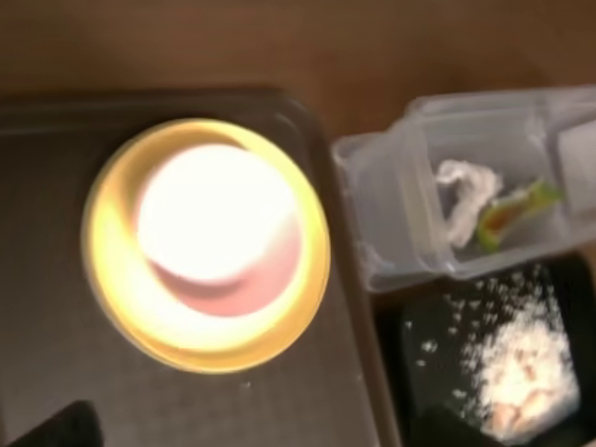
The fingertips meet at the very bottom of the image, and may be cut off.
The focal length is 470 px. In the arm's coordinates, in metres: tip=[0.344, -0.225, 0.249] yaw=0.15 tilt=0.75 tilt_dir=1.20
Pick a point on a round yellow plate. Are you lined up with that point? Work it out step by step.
Round yellow plate: at (205, 343)
Spot straight below the gripper: (93, 369)
Offset right in the picture ≈ 0.077 m
Offset up in the picture ≈ 0.018 m
Picture right, in the arm's axes = (cos(yaw), sin(yaw)) = (cos(0.15), sin(0.15)) = (0.989, 0.149)
Picture up, in the arm's axes = (-sin(yaw), cos(yaw)) = (-0.149, 0.989)
Move = offset right · picture right + offset up · picture up = 0.077 · (0.989, 0.149) + 0.018 · (-0.149, 0.989) = (0.073, 0.029) m
Target = tip + move = (0.344, -0.225) + (0.073, 0.029) = (0.417, -0.196) m
Distance to move = √(0.073² + 0.029²) = 0.079 m
Lined up (within 0.02 m)? 0.079 ≥ 0.02, so no
